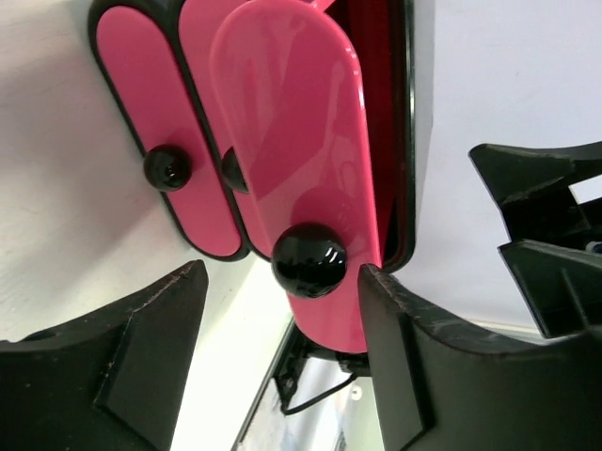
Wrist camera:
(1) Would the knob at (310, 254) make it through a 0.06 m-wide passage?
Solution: Yes.
